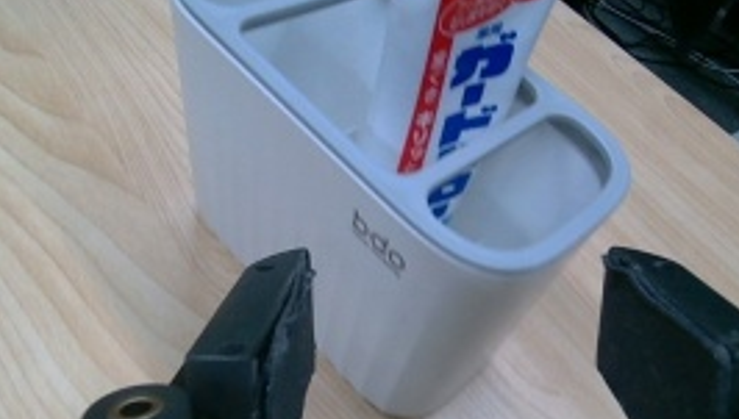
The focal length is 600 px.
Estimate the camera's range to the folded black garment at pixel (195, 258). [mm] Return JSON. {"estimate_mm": null}
Do you have the nearby grey holder in sight? Return JSON. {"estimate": true}
Checking: how far is pixel (665, 206) from my camera right now, in mm? Return JSON. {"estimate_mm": 337}
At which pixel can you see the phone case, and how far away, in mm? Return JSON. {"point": null, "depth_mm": null}
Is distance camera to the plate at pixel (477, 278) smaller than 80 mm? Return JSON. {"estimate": null}
